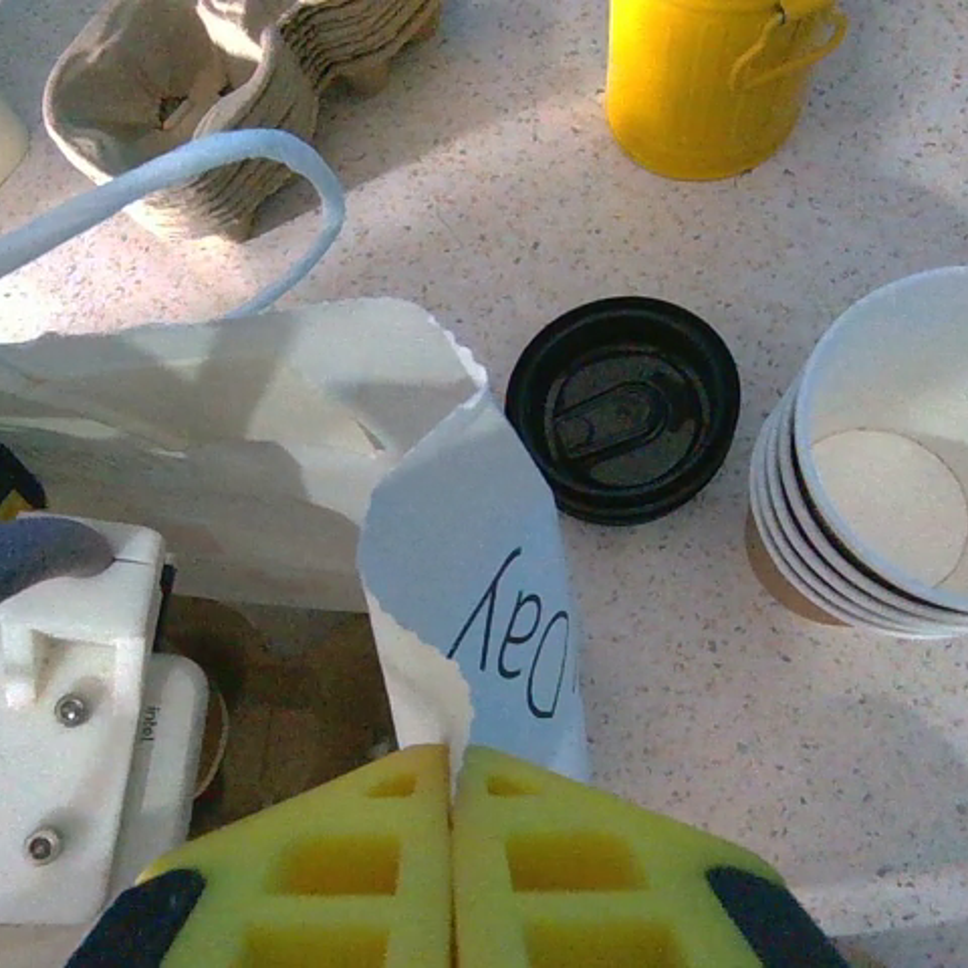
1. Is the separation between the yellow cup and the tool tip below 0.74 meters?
yes
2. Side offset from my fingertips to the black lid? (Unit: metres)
0.075 to the right
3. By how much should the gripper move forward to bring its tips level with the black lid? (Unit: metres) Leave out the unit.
0.242
